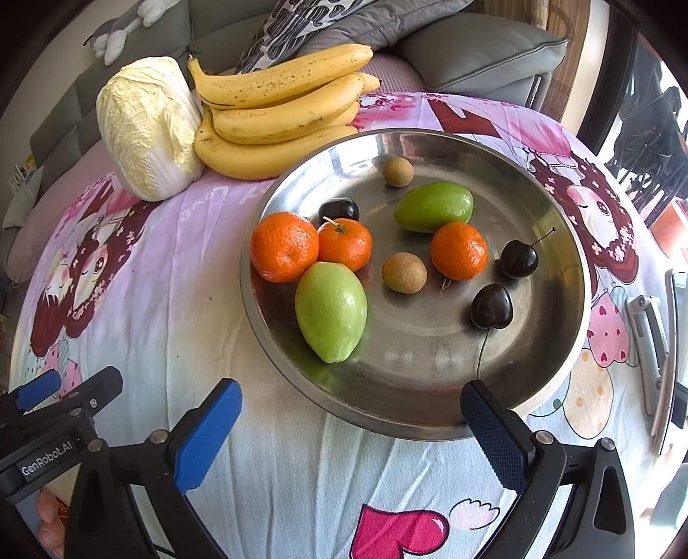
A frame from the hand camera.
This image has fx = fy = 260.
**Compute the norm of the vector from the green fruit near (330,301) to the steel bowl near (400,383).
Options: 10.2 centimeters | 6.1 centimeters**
6.1 centimeters

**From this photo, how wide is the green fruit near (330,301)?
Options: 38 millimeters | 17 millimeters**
38 millimeters

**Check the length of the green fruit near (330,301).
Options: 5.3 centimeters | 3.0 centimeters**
5.3 centimeters

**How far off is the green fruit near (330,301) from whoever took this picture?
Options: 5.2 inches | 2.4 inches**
5.2 inches

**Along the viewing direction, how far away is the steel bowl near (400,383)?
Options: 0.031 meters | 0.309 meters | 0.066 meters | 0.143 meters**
0.143 meters

